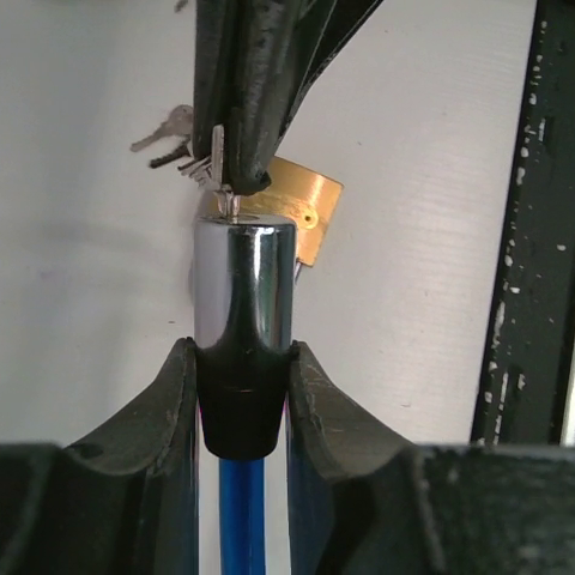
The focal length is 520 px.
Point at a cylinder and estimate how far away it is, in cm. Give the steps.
Position in the image: (244, 246)
Opposite edges: (239, 459), (245, 214)
Size in pixels = sqrt((245 - 239)**2 + (459 - 214)**2) = 245 px
Actual size ~ 6.0 cm
Depth = focal length * actual size / size in pixels = 520 * 6.0 / 245 = 12.7 cm
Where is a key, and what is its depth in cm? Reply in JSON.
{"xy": [177, 126], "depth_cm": 30.1}
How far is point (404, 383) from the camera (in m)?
0.297
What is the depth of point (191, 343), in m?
0.137
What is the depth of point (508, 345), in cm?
29.9
